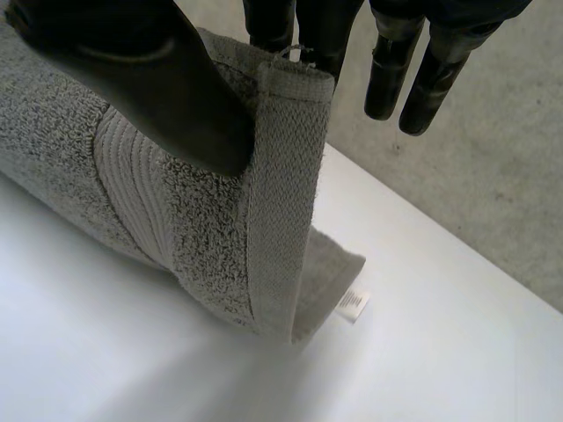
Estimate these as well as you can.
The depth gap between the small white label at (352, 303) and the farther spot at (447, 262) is 172 millimetres.
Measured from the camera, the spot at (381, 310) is 394 millimetres away.
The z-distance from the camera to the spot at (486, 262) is 626 millimetres.
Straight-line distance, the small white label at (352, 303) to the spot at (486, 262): 381 millimetres.
